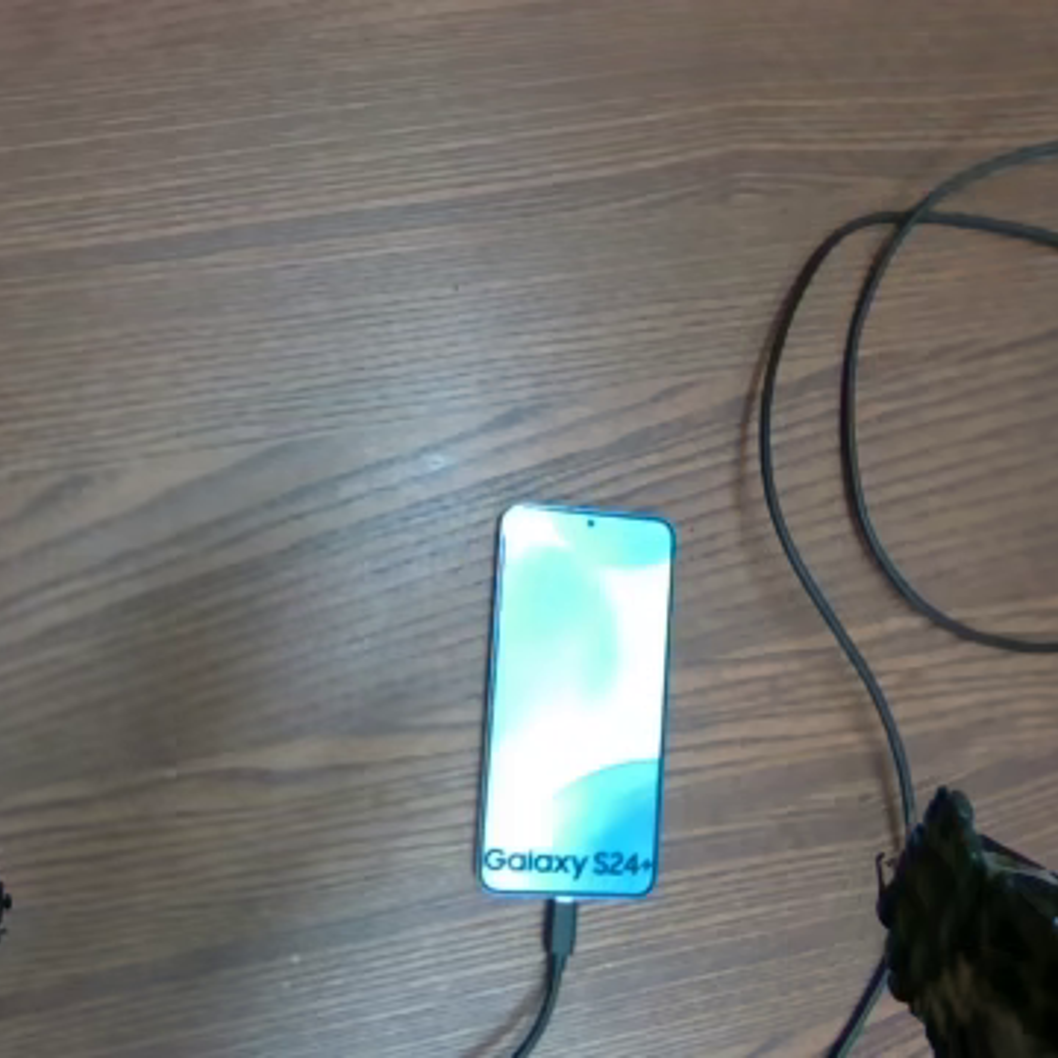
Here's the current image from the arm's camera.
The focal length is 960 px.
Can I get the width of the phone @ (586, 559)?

Roughly 75 millimetres.

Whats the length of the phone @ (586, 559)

Roughly 156 millimetres.

